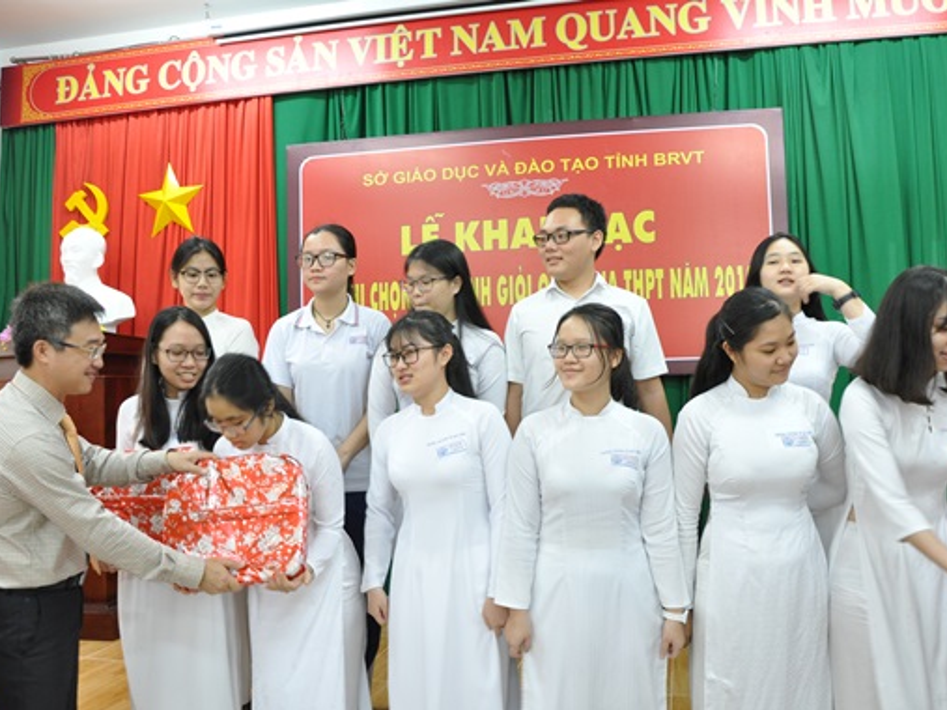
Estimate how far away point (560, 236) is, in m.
2.538
